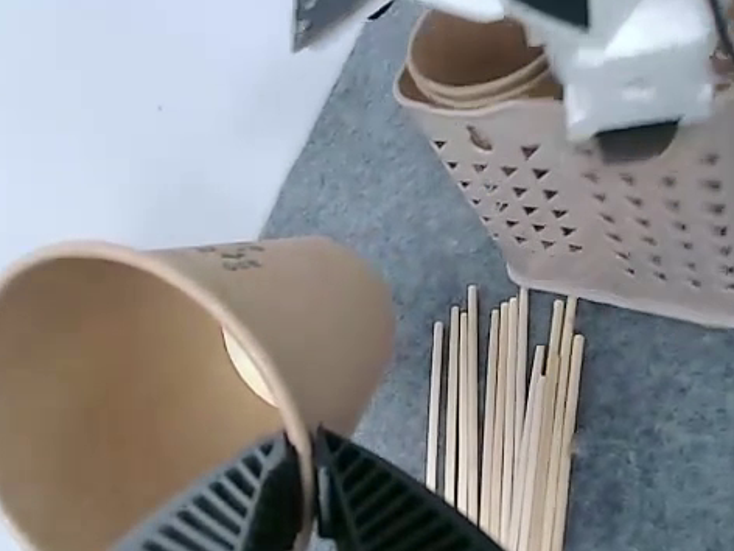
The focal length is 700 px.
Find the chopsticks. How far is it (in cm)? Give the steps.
Position in the image: (503, 411)
Endpoints: (429, 432), (571, 446)
Size in pixels = sqrt((571 - 429)^2 + (446 - 432)^2) = 143 px
Actual size ≈ 7.0 cm
Depth = focal length * actual size / size in pixels = 700 * 7.0 / 143 = 34.3 cm
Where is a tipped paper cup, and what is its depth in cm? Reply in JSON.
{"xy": [108, 397], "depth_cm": 17.9}
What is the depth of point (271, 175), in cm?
47.9
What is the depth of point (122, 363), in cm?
18.1
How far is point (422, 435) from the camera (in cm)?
37.4
